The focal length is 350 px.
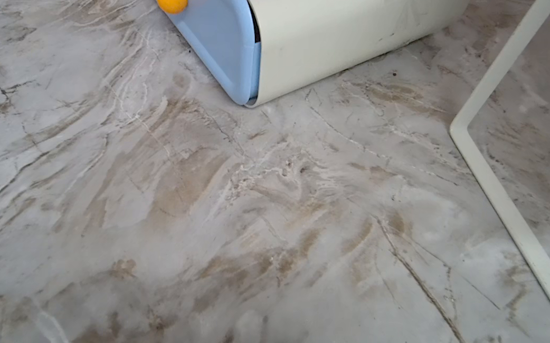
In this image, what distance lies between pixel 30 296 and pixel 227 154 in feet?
0.427

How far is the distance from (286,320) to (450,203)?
0.119 m

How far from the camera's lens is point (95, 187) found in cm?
20.1

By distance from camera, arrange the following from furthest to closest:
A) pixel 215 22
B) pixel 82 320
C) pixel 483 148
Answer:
pixel 483 148 > pixel 215 22 > pixel 82 320

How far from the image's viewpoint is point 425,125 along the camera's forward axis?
10.18 inches

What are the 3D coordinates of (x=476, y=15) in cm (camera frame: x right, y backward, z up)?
(17.8, -35.1, 13.2)

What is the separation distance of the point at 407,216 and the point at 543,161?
0.103 metres

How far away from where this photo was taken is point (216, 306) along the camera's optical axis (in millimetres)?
169

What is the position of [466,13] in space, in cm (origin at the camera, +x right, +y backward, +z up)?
(16.9, -35.1, 13.4)

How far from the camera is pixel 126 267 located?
0.575ft

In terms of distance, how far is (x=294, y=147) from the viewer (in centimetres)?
23.5

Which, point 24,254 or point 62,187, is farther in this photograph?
point 62,187

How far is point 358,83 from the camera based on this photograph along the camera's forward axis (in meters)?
0.279

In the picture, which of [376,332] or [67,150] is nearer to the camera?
[376,332]

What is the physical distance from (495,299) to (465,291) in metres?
0.014

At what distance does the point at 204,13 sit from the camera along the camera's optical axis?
233 millimetres

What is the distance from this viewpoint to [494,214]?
0.724 ft

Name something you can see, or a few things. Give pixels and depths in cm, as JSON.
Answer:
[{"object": "marble-patterned floor", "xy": [111, 185], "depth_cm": 20.3}]
